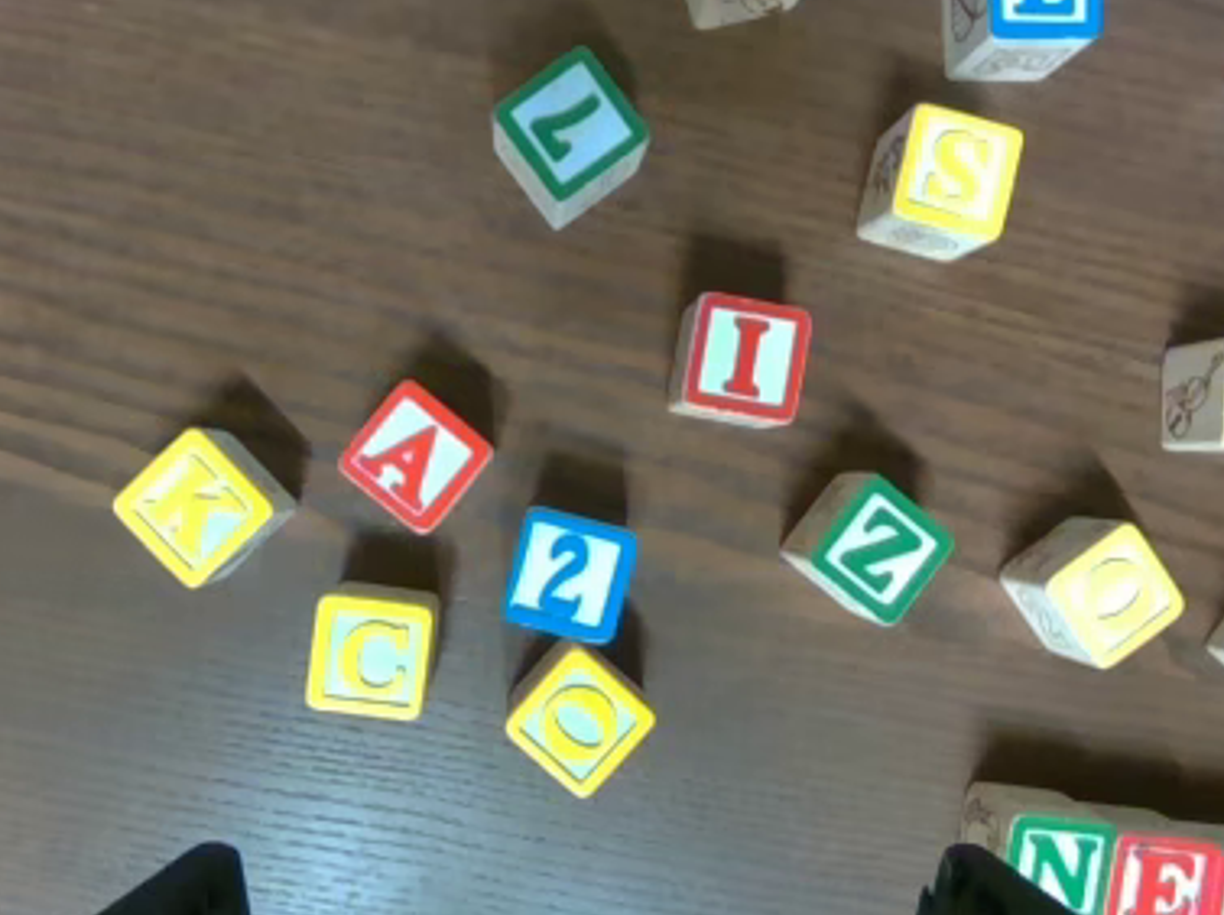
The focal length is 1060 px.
Prompt: To check whether a tray fits between them, you run a ruler from the green-faced cube located at 871,546 toward the blue-framed block located at 553,618. Which way in the picture does it point, right or left?
(A) left
(B) right
Response: A

Prompt: If you rotated the image a half turn, which side of the green-faced cube located at 871,546 would the blue-framed block located at 553,618 be on, right or left?
(A) right
(B) left
Response: A

Prompt: If the items were numbered upward starting from the bottom of the picture, which of the yellow block located at 582,721 or the green-faced cube located at 871,546 gets the smaller number?
(A) the yellow block
(B) the green-faced cube
Response: A

